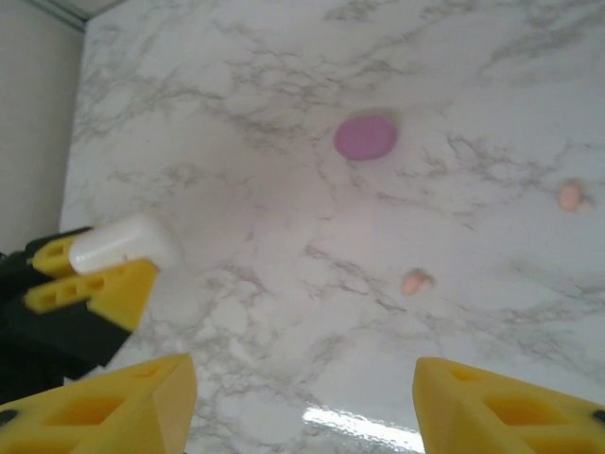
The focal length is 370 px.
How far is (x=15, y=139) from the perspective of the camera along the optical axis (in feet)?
2.266

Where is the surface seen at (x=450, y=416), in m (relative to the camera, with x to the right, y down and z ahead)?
(0.029, 0.036, 0.072)

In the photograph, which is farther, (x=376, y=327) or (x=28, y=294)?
(x=376, y=327)

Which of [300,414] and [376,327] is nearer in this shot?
[376,327]

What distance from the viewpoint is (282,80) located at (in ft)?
1.498

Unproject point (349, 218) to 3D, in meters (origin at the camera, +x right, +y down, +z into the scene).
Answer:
(0.048, -0.011, 0.387)

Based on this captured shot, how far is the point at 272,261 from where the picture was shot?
0.431 meters

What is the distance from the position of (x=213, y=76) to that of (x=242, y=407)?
43.6cm

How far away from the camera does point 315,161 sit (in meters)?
0.417

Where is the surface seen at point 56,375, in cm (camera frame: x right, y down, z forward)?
(-13.8, 8.1, 20.7)

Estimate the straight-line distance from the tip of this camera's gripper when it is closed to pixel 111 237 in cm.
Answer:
16.1

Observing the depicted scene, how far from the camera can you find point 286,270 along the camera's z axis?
1.376ft

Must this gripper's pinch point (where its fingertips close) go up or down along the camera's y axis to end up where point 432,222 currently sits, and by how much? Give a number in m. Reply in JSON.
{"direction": "up", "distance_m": 0.042}

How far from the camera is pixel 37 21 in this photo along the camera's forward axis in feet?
2.374

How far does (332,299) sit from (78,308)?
24.5 centimetres

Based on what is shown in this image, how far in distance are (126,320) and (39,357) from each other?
4.8 cm

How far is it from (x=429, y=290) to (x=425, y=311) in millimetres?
19

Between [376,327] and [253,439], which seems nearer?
[376,327]

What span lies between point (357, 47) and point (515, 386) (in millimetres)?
406

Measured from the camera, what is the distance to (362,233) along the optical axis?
1.239 ft

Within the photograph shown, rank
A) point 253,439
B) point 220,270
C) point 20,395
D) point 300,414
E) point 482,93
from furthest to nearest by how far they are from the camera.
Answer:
point 220,270 > point 253,439 > point 300,414 > point 482,93 > point 20,395

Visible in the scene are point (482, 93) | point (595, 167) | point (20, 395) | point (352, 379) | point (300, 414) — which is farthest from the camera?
point (300, 414)

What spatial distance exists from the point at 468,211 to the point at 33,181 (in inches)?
30.36

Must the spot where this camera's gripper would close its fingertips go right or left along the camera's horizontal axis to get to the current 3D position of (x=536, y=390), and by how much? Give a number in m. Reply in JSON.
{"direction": "right", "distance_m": 0.045}

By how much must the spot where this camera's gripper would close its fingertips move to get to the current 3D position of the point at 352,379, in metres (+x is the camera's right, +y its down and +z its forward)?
(0.048, 0.111, 0.271)

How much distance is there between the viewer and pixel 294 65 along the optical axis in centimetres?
45.0

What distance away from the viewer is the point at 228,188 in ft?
1.581
